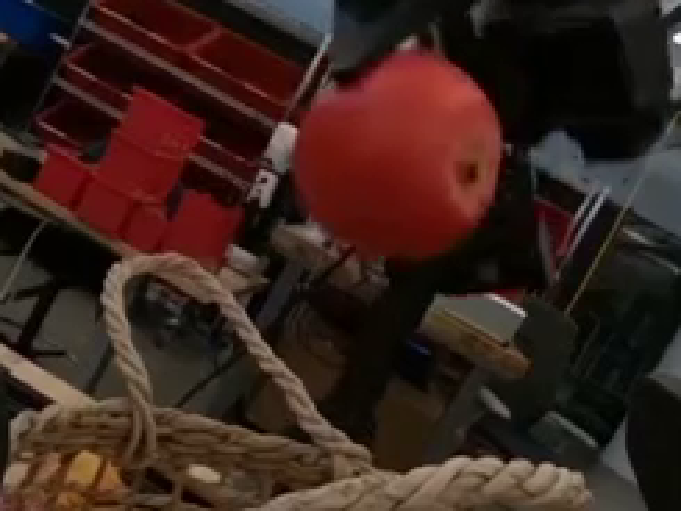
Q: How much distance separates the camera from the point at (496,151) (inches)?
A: The depth is 13.4in.
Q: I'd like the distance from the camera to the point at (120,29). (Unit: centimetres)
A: I'd say 341.0cm.
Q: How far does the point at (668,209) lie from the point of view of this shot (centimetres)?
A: Somewhere near 486.5cm.
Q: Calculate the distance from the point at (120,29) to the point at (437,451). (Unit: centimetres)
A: I'd say 198.2cm.
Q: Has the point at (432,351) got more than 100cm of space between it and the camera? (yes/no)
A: Yes.
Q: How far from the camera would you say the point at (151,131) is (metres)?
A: It's roughly 2.237m from the lens.
